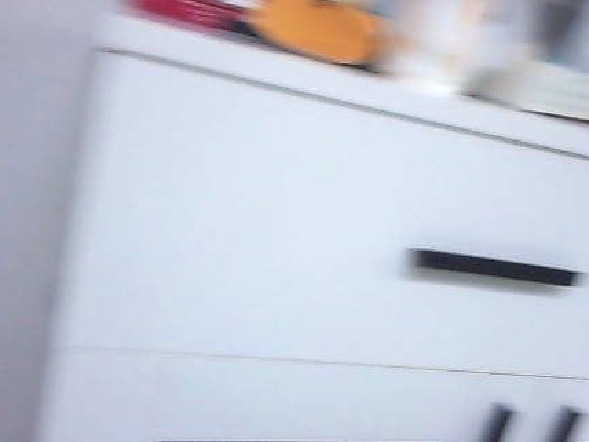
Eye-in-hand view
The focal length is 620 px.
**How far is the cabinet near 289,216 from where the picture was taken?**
432 mm.

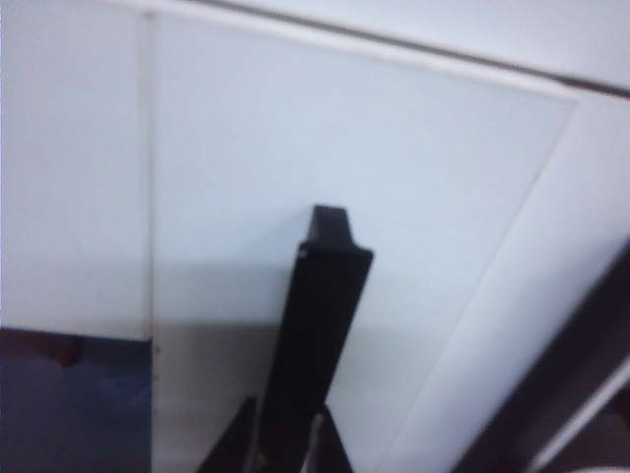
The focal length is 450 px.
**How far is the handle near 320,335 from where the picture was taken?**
84 mm.

